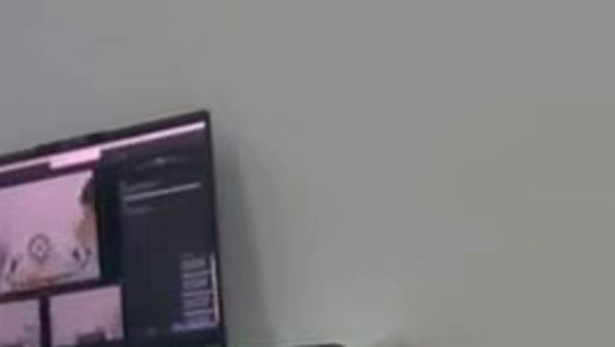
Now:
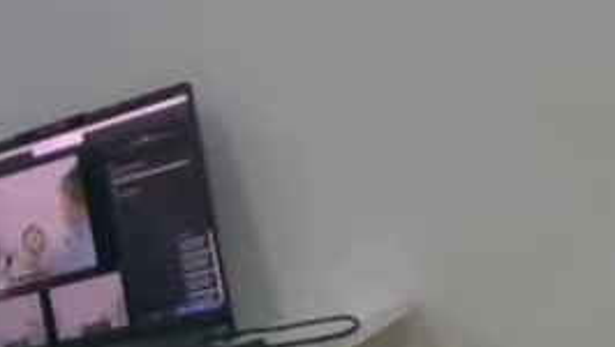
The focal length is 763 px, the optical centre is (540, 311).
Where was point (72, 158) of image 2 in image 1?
[88, 173]
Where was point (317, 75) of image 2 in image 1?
[332, 113]
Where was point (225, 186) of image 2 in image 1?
[232, 211]
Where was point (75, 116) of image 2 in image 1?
[93, 134]
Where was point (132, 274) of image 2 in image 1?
[132, 288]
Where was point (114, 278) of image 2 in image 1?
[114, 291]
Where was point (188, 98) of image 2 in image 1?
[206, 125]
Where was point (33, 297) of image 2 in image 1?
[32, 303]
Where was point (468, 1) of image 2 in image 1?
[482, 56]
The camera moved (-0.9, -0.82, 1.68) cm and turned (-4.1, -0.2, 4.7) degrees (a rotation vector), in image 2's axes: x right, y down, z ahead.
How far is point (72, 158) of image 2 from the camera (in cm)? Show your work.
Match in image 1: (88, 173)
Lens distortion: small
With the camera's turn undone = (88, 173) rotated by (4.1, 0.2, -4.7) degrees = (73, 154)
Parallax in y = 154 - 158 = -4 px, too small to triangulate
Depth by eye: about 78.9 cm
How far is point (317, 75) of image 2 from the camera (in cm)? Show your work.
Match in image 1: (332, 113)
Lens distortion: small
With the camera's turn undone = (332, 113) rotated by (4.1, 0.2, -4.7) degrees = (312, 72)
Parallax in x = 312 - 317 = -5 px, too small to triangulate
Depth by eye: about 74.0 cm
